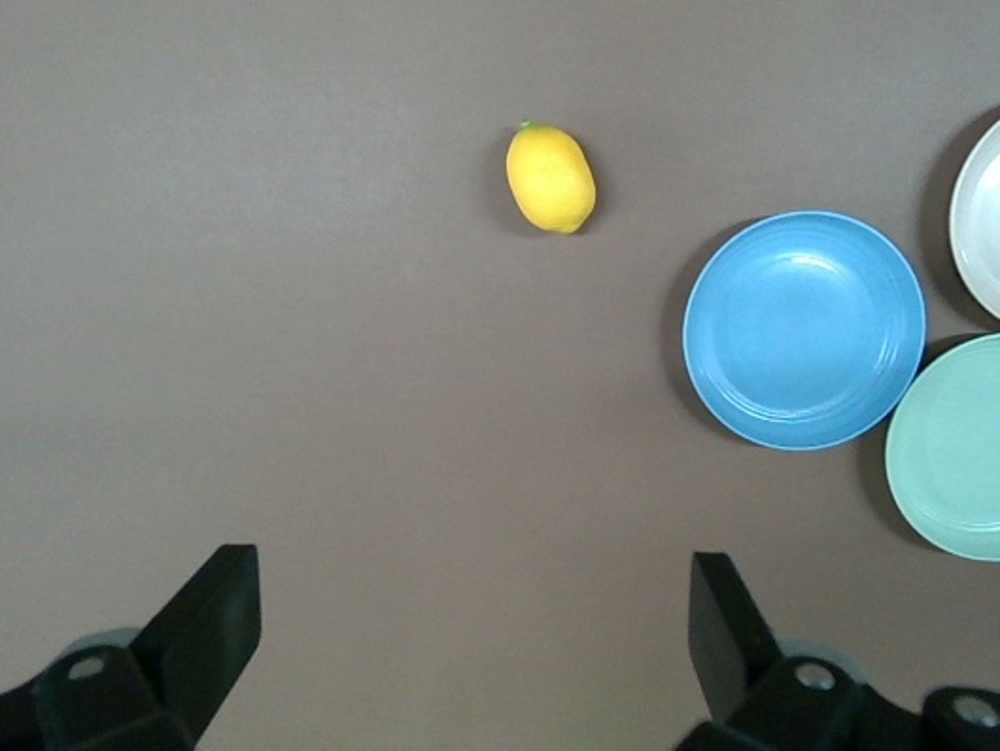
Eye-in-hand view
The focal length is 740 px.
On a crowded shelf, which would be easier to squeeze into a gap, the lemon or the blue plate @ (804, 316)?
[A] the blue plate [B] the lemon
B

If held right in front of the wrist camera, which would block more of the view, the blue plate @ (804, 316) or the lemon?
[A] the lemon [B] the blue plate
B

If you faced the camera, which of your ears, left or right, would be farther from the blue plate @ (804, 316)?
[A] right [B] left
A

